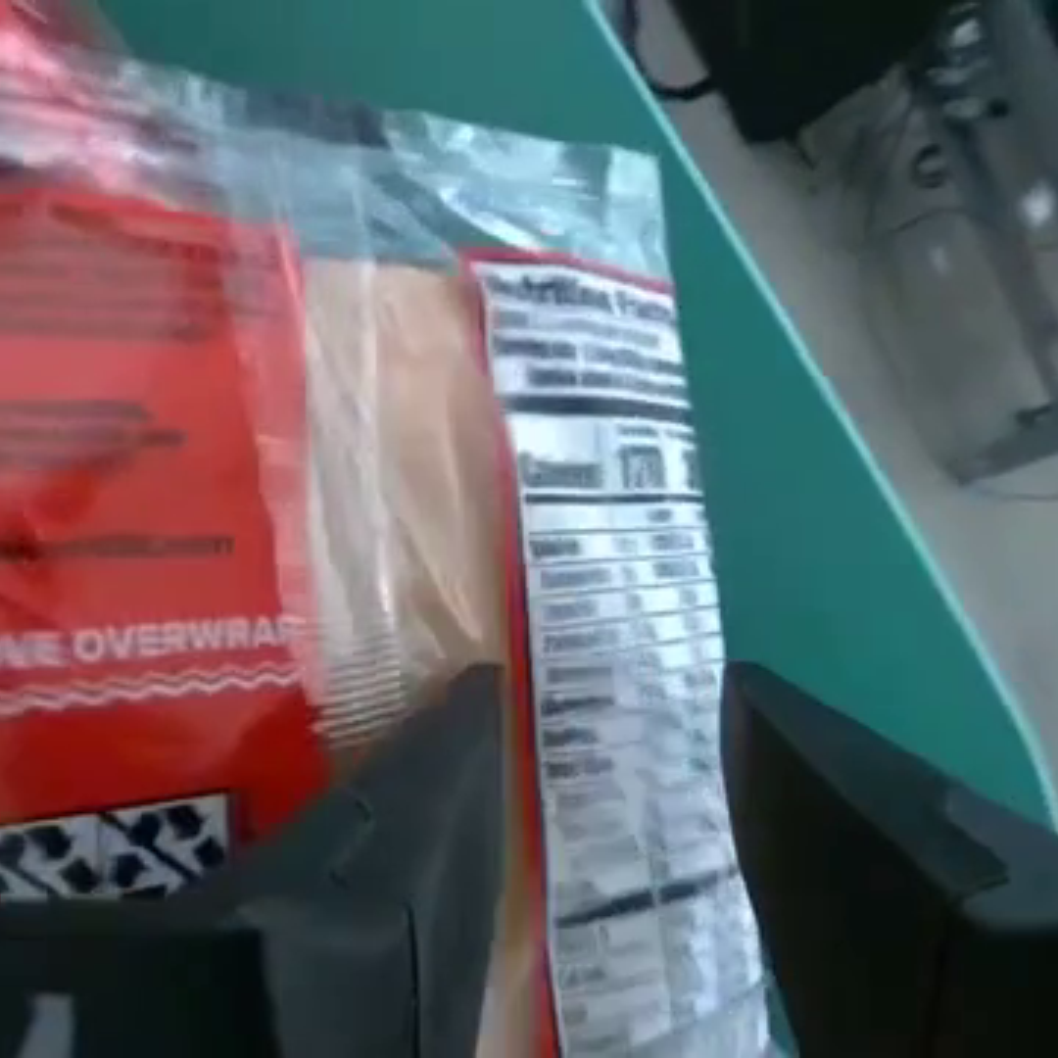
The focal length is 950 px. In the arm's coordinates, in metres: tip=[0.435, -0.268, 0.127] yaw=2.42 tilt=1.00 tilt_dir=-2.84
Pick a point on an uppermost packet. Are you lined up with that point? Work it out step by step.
Uppermost packet: at (571, 442)
Spot straight below the gripper: (551, 718)
Gap right in the picture ≈ -0.001 m
Gap up in the picture ≈ 0.036 m
Picture right, in the arm's axes = (cos(yaw), sin(yaw)) = (cos(2.42), sin(2.42)) = (-0.751, 0.661)
Picture up, in the arm's axes = (-sin(yaw), cos(yaw)) = (-0.661, -0.751)
Move = gap right × picture right + gap up × picture up = -0.001 × (-0.751, 0.661) + 0.036 × (-0.661, -0.751) = (-0.023, -0.028) m
Goal = tip + move = (0.435, -0.268) + (-0.023, -0.028) = (0.412, -0.296) m
Length of the move = √((-0.023)² + (-0.028)²) = 0.036 m
Lined up (within 0.02 m)? 0.036 ≥ 0.02, so no
